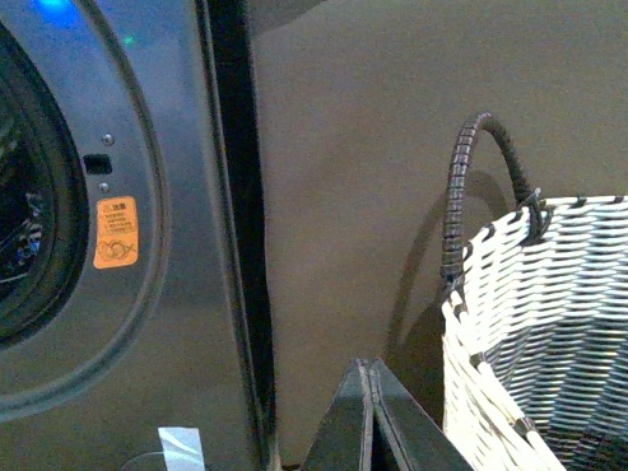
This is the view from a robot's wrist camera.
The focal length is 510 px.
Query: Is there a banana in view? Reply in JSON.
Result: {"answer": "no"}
Query: Relative to the camera, is the white woven basket near column 591, row 353 nearer than the spot at pixel column 126, row 111? (yes/no)
Result: No.
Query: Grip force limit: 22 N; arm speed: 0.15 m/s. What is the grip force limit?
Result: The grip force limit is 22 N.
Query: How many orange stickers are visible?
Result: Just one
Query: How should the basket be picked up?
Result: Grip it by its wrapped, arched handle and lift it gently.
